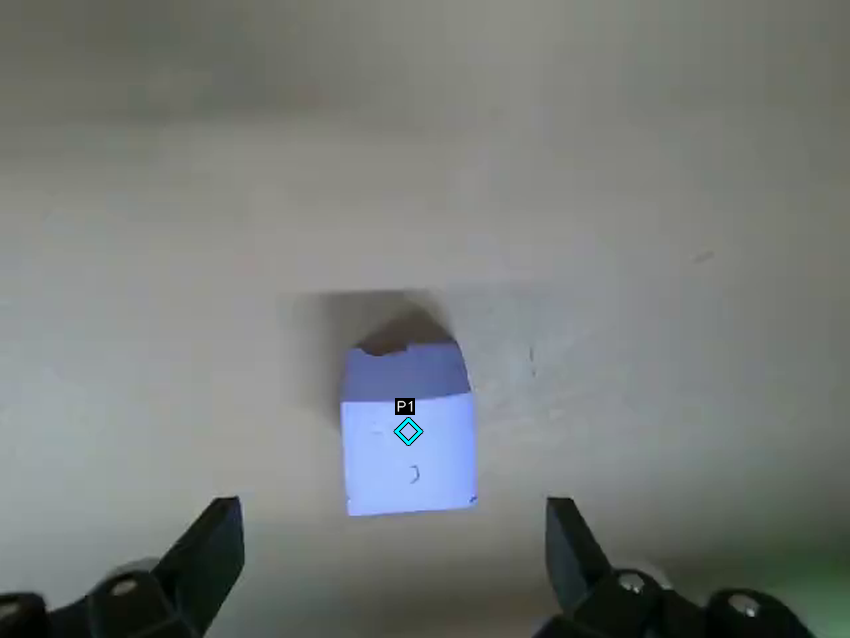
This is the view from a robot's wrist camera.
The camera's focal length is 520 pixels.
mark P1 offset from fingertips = 1 mm to the right; 1 mm up; 63 mm forward
